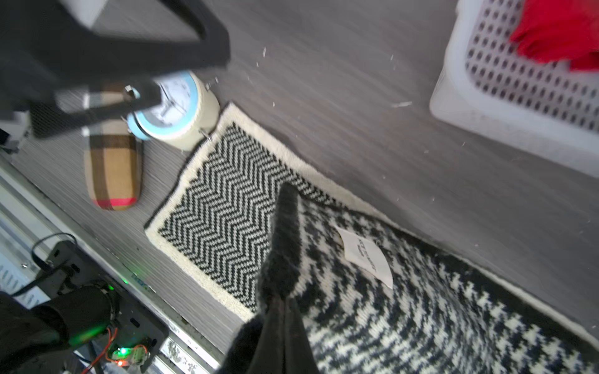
(1) how far away is the scarf @ (223, 206) from the camera in this shot
Solution: By my estimate, the scarf @ (223, 206) is 27.5 cm from the camera.
(2) Quick one: depth of the surface at (455, 320)?
Solution: The range from the camera to the surface at (455, 320) is 23.4 cm.
(3) Camera distance of the surface at (353, 117)?
Solution: The depth of the surface at (353, 117) is 25.8 cm.
(4) Judging from the image, how far is the scarf @ (223, 206) from the surface at (319, 101)?
Solution: Measured point to point, the scarf @ (223, 206) and the surface at (319, 101) are 17.6 cm apart.
(5) In terms of distance from the camera, does the surface at (489, 69) exceed the surface at (154, 206)? Write 1 for yes and 0 for no.
Solution: 0
(6) How far do you reckon the surface at (353, 117) is from the surface at (455, 320)?
Solution: From the surface at (353, 117) to the surface at (455, 320) it is 24.6 cm.
(7) Given 10 cm, is the surface at (302, 55) nearer the camera than that? Write 1 for yes and 0 for no.
Solution: 0
